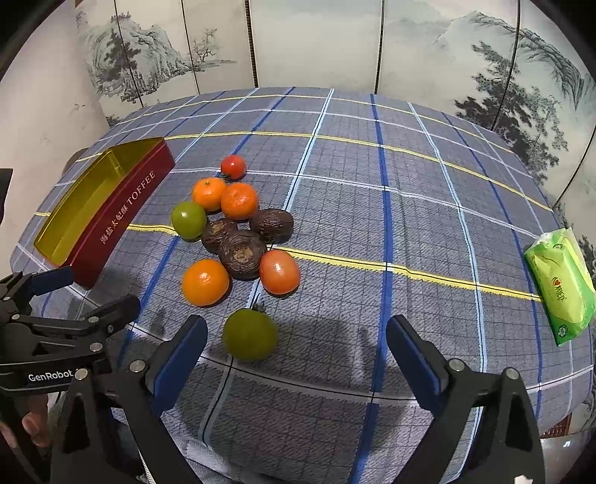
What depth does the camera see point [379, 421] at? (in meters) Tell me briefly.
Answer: Along the camera's viewing axis, point [379, 421] is 0.119 meters out.
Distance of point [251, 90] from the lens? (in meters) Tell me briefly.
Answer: Point [251, 90] has a depth from the camera of 0.508 meters.
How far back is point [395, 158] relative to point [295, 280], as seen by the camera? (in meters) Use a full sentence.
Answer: How much farther point [395, 158] is than point [295, 280] from the camera: 0.124 meters.
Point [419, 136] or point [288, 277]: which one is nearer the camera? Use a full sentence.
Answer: When point [419, 136] and point [288, 277] are compared by distance to the camera, the closer is point [288, 277].
